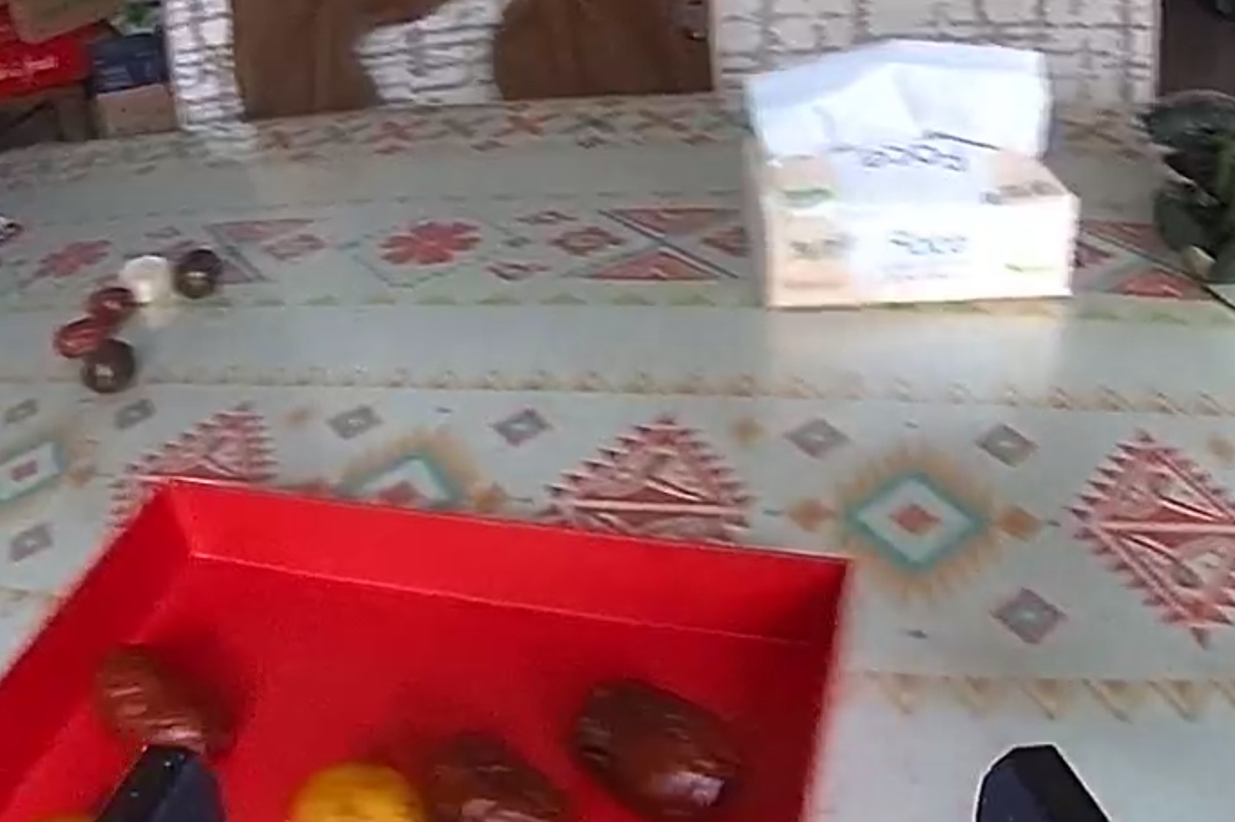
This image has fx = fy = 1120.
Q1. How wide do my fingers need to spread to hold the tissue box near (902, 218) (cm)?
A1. The tissue box near (902, 218) is approximately 6.9 cm in width.

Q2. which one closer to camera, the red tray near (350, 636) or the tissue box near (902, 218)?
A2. In the depth comparison of the red tray near (350, 636) and the tissue box near (902, 218), the closer one is the red tray.

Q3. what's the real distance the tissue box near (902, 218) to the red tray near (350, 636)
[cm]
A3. Straight-line distance, the tissue box near (902, 218) to the red tray near (350, 636): 27.9 cm.

